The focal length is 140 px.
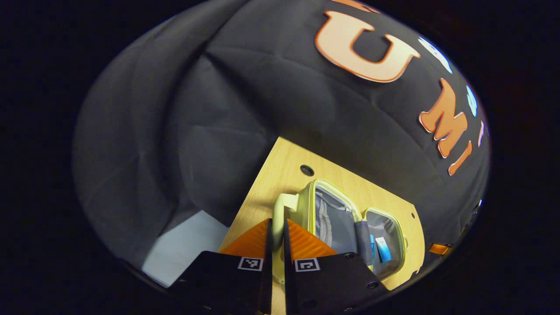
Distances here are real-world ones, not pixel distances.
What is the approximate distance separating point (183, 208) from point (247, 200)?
2.231 ft

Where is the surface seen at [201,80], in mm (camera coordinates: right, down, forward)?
(-276, -321, 363)

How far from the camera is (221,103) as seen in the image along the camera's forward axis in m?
0.44

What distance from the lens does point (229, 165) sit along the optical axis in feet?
1.94

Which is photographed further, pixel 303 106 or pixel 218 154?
pixel 218 154

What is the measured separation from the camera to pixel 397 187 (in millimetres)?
596

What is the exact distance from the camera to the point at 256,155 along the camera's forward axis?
0.60m

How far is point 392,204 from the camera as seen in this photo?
55.4 centimetres

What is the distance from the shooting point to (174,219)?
640 millimetres

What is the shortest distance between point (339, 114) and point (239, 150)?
0.42 meters

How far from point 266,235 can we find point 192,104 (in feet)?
1.72

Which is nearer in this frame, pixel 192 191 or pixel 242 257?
pixel 242 257

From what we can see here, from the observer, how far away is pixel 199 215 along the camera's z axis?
0.81 m

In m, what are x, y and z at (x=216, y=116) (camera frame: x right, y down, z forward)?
(-0.236, -0.187, 0.464)

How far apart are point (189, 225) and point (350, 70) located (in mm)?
1246

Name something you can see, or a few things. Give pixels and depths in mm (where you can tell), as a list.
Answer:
- open suitcase (337, 218): 277 mm
- bottle (372, 246)

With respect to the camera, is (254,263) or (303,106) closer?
(254,263)

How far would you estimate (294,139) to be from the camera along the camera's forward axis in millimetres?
569
